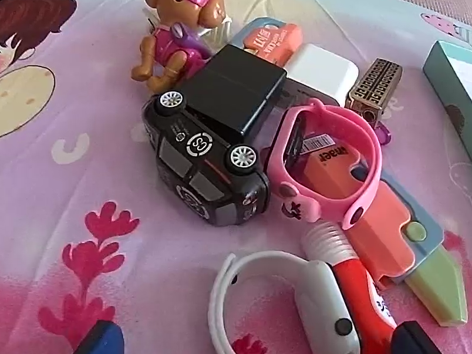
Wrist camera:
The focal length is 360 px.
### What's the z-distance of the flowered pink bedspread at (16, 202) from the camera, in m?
0.140 meters.

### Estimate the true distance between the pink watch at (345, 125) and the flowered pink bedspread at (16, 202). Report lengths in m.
0.158 meters.

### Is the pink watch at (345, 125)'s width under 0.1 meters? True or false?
True.

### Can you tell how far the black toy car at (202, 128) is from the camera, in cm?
14.2 centimeters.

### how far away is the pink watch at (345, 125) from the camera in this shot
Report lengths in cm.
16.0 centimeters.

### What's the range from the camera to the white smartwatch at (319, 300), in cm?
11.6 centimeters.

